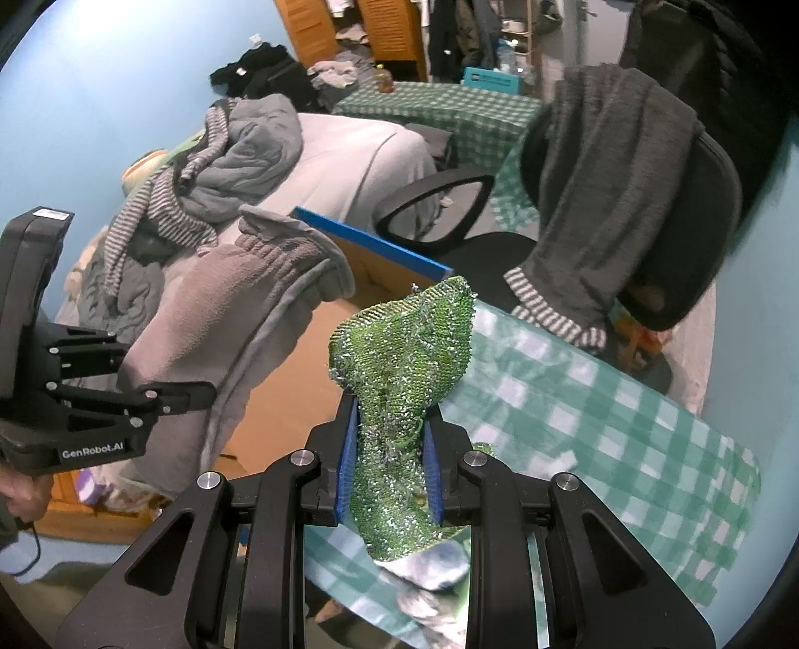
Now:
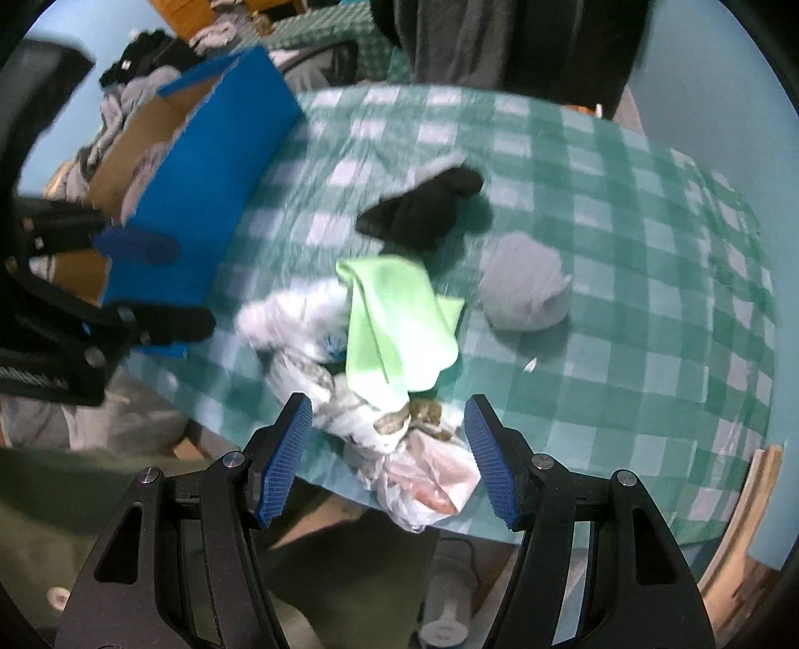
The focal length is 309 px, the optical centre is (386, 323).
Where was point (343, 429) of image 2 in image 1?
[440, 630]
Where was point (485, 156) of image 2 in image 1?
[590, 455]
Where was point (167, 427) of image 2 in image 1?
hidden
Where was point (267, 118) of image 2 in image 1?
hidden
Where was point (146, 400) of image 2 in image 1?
hidden
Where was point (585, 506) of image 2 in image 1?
on the gripper
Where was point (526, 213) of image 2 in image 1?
hidden
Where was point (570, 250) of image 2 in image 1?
hidden
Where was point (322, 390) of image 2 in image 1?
[434, 611]
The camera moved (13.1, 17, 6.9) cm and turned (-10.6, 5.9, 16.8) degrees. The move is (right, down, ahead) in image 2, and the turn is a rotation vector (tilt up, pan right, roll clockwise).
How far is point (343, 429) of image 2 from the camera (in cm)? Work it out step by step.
Same point in image 1: (440, 630)
Lens distortion: too large to triangulate
Depth by eye: about 16.6 cm
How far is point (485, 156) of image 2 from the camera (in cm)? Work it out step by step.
Same point in image 1: (590, 455)
Lens distortion: too large to triangulate
Depth by eye: about 22.9 cm
